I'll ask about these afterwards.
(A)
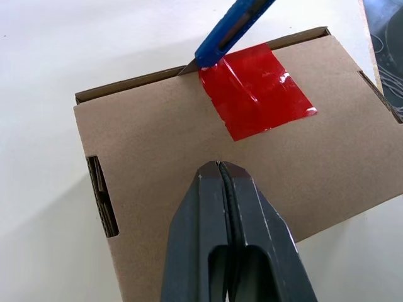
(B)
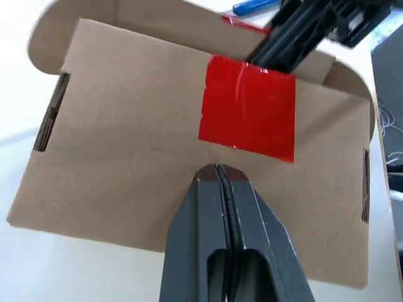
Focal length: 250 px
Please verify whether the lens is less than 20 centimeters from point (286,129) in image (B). yes
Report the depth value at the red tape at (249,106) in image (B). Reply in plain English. Somewhere near 12 centimeters.
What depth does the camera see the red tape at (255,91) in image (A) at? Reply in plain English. Somewhere near 12 centimeters.
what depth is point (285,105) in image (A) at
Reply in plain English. Close to 12 centimeters.
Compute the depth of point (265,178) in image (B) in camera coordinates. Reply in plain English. Around 11 centimeters.
